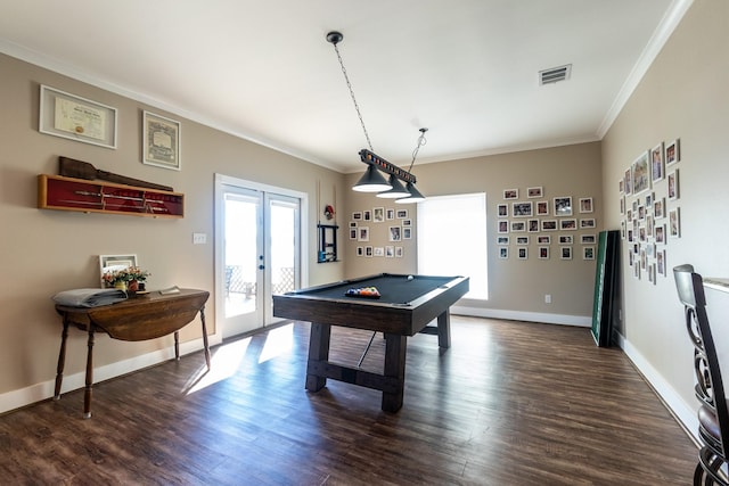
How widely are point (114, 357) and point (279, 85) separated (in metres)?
2.88

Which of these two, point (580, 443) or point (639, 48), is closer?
point (580, 443)

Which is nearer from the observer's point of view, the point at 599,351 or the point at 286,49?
the point at 286,49

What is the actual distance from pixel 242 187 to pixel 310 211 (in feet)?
4.56

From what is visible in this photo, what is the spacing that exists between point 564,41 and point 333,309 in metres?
2.58

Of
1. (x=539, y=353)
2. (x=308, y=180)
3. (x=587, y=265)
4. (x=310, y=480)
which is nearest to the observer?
(x=310, y=480)

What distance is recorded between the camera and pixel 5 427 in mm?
2178

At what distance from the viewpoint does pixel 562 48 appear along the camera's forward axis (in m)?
2.53

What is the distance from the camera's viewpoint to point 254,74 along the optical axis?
287 cm

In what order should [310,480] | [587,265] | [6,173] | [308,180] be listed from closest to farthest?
[310,480], [6,173], [587,265], [308,180]

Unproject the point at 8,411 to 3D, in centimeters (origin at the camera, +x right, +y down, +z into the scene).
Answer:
(-254, 120, 238)

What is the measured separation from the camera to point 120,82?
2969mm

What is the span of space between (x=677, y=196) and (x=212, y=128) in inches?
171

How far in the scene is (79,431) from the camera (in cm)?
213

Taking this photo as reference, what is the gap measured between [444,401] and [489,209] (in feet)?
11.3

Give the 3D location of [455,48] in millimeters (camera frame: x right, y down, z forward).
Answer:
(682, -1468, 2508)

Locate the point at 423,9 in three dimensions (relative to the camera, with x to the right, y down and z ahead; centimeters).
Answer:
(37, -147, 209)

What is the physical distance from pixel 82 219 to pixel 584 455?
397 cm

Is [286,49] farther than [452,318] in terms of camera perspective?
No

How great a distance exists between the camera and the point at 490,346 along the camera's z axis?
147 inches

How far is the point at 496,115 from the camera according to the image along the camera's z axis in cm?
380

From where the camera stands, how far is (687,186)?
6.69ft

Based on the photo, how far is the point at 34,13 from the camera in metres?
2.10
